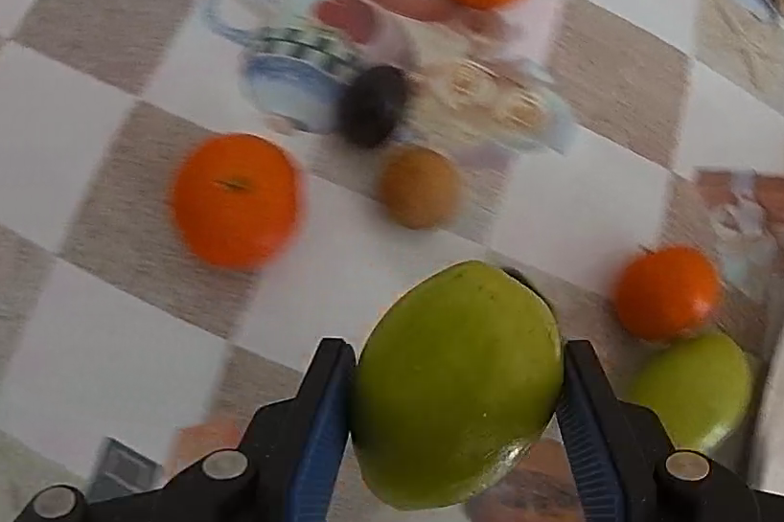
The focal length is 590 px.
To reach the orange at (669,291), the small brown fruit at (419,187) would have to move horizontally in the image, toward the right.
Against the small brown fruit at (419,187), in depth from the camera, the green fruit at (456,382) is closer.
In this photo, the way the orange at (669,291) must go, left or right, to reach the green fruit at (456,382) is left.
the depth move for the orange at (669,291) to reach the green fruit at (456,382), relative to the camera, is closer
